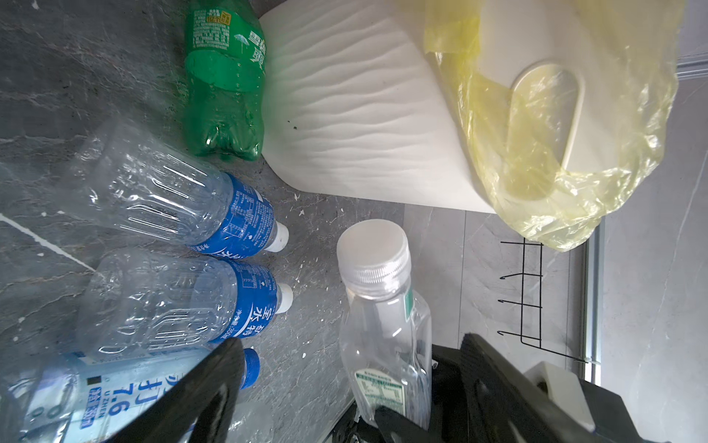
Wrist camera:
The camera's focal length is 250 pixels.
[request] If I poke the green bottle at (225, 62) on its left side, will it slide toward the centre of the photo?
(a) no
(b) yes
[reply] (b)
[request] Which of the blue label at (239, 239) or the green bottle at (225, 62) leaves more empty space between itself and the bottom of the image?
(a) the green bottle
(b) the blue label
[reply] (a)
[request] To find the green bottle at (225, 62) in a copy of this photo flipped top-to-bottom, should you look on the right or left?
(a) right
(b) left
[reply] (b)
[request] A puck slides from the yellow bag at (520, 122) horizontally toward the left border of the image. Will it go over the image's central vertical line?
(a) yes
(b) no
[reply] (a)
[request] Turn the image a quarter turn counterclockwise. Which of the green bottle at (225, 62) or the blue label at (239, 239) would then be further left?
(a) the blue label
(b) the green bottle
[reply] (b)
